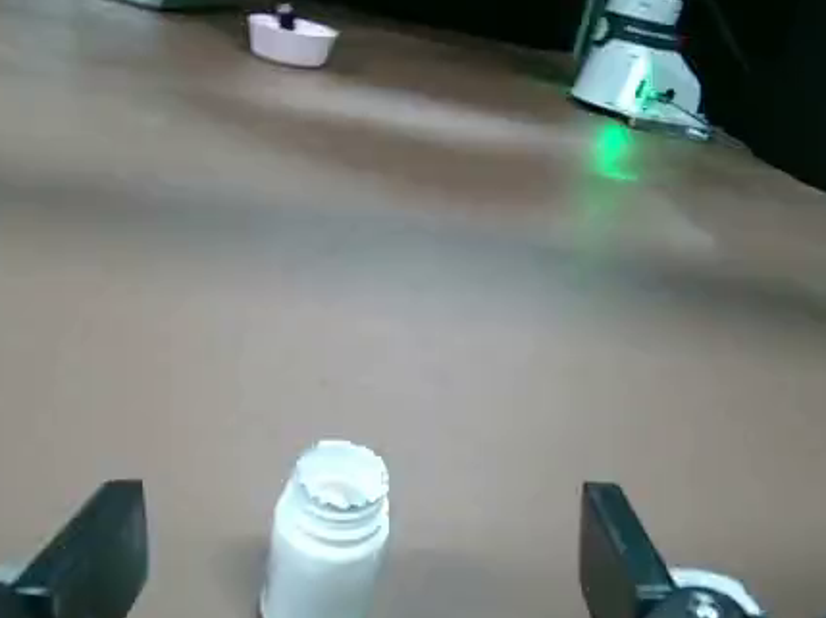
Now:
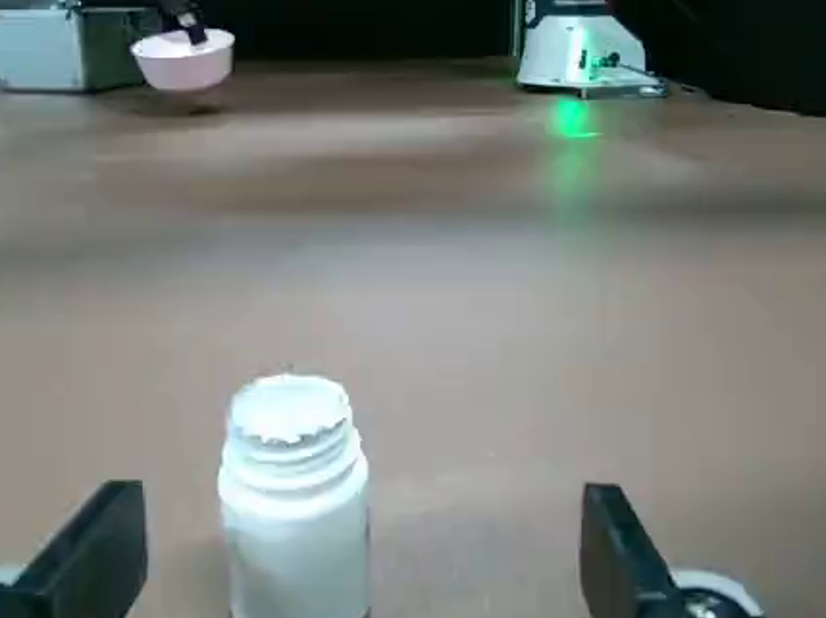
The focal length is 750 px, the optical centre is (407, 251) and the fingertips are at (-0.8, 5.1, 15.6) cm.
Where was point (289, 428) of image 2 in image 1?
[340, 494]
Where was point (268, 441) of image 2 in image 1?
[322, 503]
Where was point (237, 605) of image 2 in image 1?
[266, 603]
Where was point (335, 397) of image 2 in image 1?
[378, 473]
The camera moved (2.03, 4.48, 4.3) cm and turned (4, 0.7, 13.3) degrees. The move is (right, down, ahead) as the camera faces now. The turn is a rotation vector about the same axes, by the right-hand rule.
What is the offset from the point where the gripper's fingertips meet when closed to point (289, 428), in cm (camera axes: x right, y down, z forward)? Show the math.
In image 1: (340, 494)
Lens distortion: small
Corrected for the turn = (340, 494) rotated by (-4, -0.7, -13.3) degrees = (394, 563)
Shift in y = 563 − 428 = 135 px
Pixels from centre = 563 − 251 = 312 px
Depth = (focal length × move down − pixels from centre × move ahead) ÷ shift = (750 × 4.48 − 312 × 4.3) ÷ 135 = (3360 − 1341.6) ÷ 135 = 2018.4 ÷ 135 = 15.0 cm
Right of the camera = (x − centre x) × depth ÷ focal length = (289 − 407) × 15.0 ÷ 750 = -2.4 cm
Down from the camera = (y − centre y) × depth ÷ focal length = (428 − 251) × 15.0 ÷ 750 = 3.5 cm
From the fingertips = (right, down, depth) − fingertips = (-2.4, 3.5, 15.0) − (-0.8, 5.1, 15.6) = (-1.6, -1.6, -0.6) cm
Between the fingers? maybe
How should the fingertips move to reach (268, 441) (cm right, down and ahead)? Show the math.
In image 1: (322, 503)
Lens distortion: small
Corrected for the turn = (322, 503) rotated by (-4, -0.7, -13.3) degrees = (379, 577)
Shift in y = 577 − 441 = 136 px
Pixels from centre = 577 − 251 = 326 px
Depth = (focal length × move down − pixels from centre × move ahead) ÷ shift = (750 × 4.48 − 326 × 4.3) ÷ 136 = (3360 − 1401.8) ÷ 136 = 1958.2 ÷ 136 = 14.4 cm
Right of the camera = (x − centre x) × depth ÷ focal length = (268 − 407) × 14.4 ÷ 750 = -2.7 cm
Down from the camera = (y − centre y) × depth ÷ focal length = (441 − 251) × 14.4 ÷ 750 = 3.6 cm
From the fingertips = (right, down, depth) − fingertips = (-2.7, 3.6, 14.4) − (-0.8, 5.1, 15.6) = (-1.9, -1.5, -1.2) cm
Between the fingers? maybe
